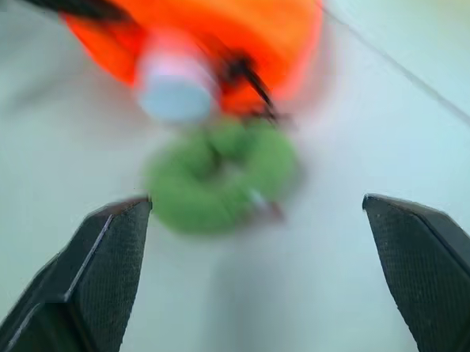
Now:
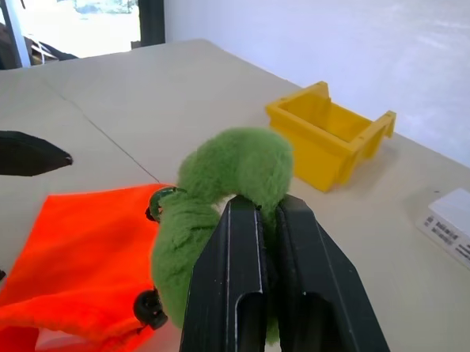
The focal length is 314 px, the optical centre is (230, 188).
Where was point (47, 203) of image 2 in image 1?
out of view
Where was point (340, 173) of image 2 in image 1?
out of view
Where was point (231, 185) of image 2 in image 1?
moved
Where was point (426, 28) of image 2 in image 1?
out of view
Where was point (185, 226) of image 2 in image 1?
moved
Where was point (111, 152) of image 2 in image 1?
out of view
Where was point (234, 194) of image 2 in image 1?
moved
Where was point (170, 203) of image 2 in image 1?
moved
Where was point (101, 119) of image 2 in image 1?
out of view
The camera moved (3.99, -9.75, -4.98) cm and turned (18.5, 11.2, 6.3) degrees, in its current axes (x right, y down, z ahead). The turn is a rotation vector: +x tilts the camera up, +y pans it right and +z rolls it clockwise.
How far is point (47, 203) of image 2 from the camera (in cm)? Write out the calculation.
Match in image 1: out of view, so can't triangulate
Estimated depth ≈ 31.6 cm
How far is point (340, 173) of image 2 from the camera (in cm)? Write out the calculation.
Match in image 1: out of view, so can't triangulate
Estimated depth ≈ 37.2 cm
